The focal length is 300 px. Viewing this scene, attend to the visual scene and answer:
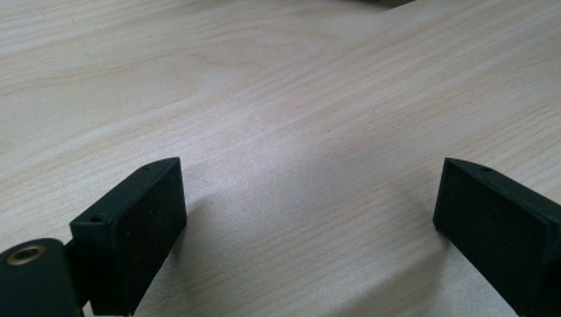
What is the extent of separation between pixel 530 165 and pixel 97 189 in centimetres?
21.8

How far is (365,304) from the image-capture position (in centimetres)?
12.1

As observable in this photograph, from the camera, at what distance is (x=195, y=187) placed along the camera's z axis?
142 mm

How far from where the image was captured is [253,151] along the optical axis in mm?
150

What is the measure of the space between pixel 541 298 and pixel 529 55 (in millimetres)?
183

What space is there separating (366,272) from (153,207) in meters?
0.09

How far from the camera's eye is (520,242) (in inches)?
2.67

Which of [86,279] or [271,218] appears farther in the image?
[271,218]

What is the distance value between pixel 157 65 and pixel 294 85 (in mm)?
83

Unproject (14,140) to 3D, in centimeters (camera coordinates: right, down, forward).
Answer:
(-13.8, -0.9, 15.3)

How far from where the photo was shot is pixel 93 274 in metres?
0.07

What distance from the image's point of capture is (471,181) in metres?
0.08

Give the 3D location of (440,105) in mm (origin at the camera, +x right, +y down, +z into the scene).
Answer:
(90, -30, 165)

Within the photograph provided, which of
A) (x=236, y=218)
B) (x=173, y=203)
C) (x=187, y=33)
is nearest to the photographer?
(x=173, y=203)

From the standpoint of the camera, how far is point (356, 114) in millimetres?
161

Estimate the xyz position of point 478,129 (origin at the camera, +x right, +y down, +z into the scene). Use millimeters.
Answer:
(108, -16, 159)

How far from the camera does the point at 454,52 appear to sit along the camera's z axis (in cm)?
18.3

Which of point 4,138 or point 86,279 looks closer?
point 86,279

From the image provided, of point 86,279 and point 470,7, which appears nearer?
point 86,279

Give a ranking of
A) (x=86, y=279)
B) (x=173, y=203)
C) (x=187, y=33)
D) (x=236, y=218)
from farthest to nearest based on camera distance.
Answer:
1. (x=187, y=33)
2. (x=236, y=218)
3. (x=173, y=203)
4. (x=86, y=279)

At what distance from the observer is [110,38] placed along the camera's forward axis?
0.19 metres

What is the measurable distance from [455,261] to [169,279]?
0.11 metres

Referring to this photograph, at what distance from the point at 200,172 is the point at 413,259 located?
0.11m
